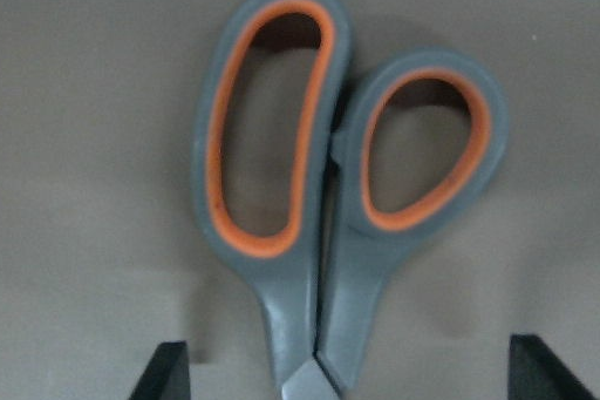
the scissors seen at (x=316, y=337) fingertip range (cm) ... 1.9
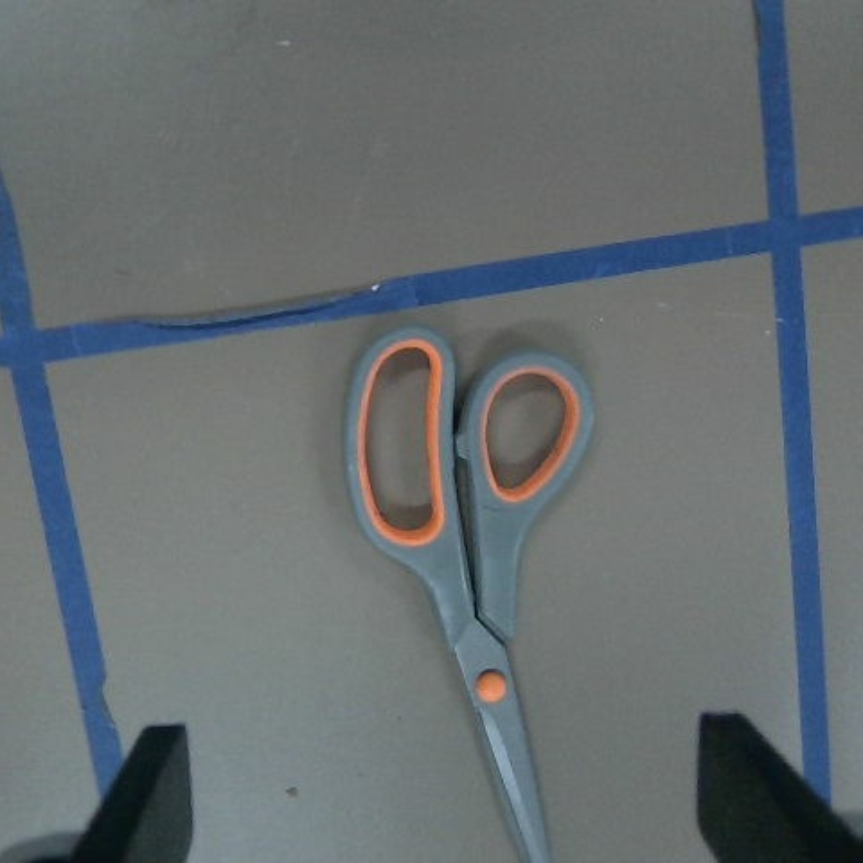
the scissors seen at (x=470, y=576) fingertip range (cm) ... 11.0
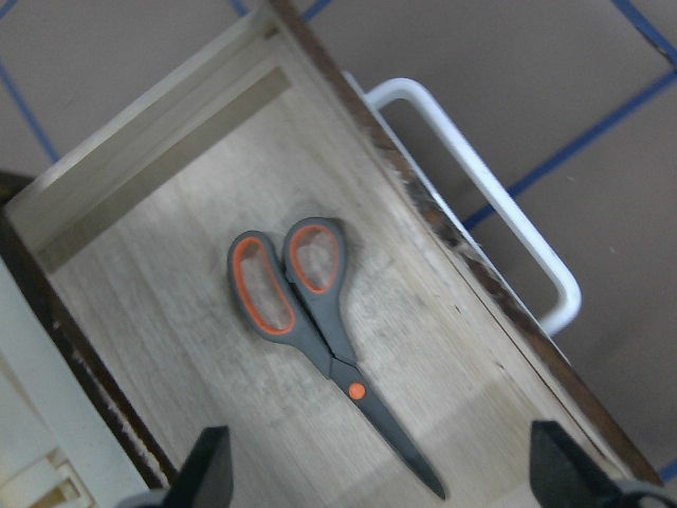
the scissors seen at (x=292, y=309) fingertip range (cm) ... 14.6
